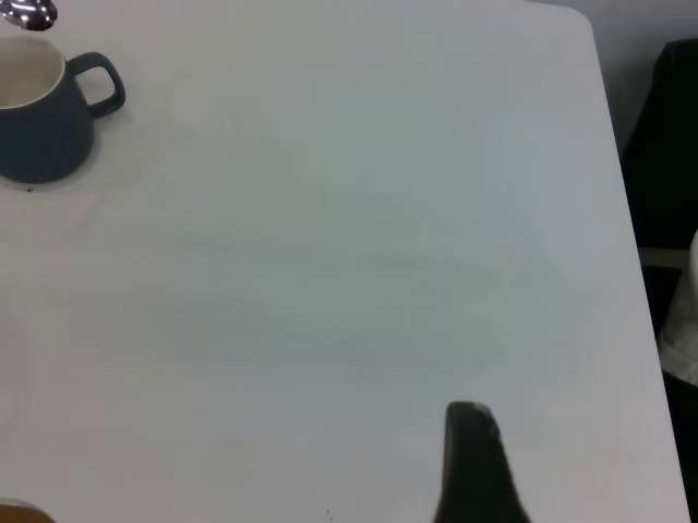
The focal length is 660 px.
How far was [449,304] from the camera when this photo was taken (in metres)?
0.520

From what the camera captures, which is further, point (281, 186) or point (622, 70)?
point (622, 70)

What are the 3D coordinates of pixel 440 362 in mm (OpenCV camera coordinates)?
(72, 71, 494)

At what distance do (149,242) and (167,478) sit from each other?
0.184 m

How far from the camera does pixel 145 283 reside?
0.504 m

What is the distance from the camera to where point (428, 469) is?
1.490ft

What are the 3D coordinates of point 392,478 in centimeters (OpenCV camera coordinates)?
(3.3, 14.3, 44.9)

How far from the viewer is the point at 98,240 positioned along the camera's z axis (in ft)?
1.705

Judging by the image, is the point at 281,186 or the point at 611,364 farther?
the point at 281,186

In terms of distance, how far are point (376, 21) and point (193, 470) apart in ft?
1.542

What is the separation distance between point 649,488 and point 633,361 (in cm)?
9.5

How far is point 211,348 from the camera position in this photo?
483 mm

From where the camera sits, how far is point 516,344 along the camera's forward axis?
0.508 metres

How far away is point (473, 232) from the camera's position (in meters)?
0.556

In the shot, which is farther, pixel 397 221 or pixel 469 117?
pixel 469 117

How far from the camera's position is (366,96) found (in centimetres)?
62.3

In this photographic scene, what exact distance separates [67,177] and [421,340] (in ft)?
1.036

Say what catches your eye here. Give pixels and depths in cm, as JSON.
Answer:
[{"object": "grey cup", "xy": [43, 136], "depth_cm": 50.2}]
